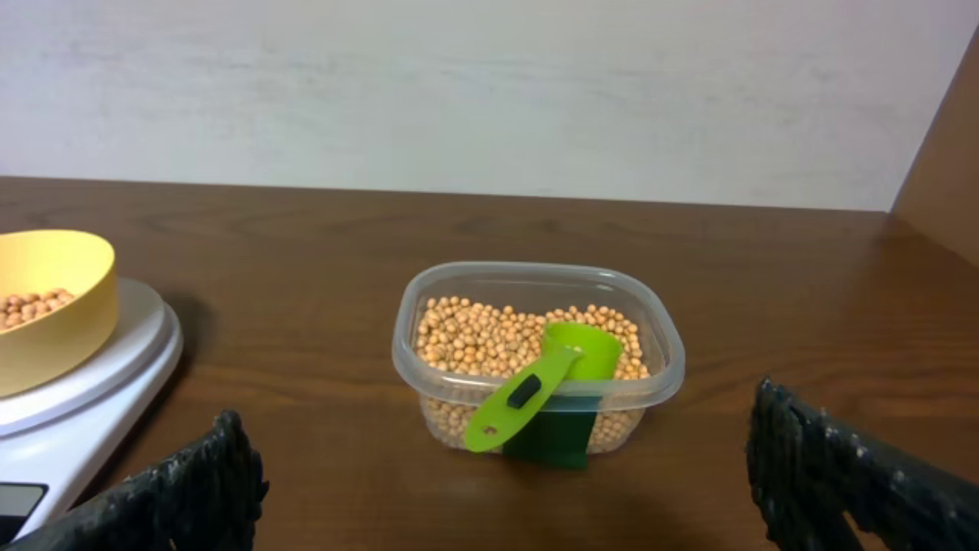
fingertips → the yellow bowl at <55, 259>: 36.2 centimetres
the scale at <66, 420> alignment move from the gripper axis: Left: 23.0 centimetres / down: 11.4 centimetres
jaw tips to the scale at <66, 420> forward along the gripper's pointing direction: 13.8 centimetres
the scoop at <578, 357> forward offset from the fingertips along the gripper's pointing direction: 16.1 centimetres
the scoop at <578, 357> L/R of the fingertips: Right
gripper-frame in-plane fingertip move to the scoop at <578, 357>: Right: 5.1 centimetres / down: 8.6 centimetres
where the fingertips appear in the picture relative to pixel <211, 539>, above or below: Above
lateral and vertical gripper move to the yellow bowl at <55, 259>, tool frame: Left: 28.2 centimetres / down: 5.4 centimetres
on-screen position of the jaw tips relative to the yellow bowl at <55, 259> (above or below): Below
